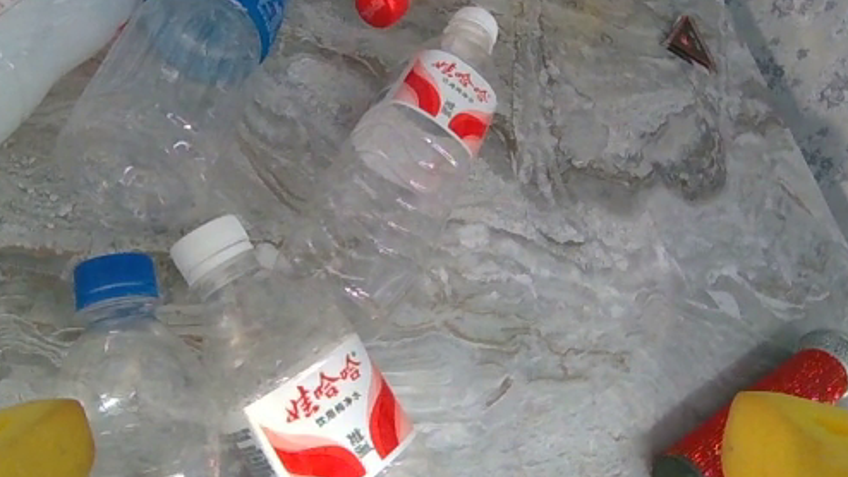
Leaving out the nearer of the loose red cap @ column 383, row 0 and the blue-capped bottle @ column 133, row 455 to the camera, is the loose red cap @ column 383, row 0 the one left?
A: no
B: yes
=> B
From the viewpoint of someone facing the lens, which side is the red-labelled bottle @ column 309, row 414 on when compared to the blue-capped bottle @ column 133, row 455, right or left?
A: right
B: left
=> B
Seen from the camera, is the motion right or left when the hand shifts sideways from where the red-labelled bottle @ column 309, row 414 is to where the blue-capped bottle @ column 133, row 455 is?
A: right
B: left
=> B
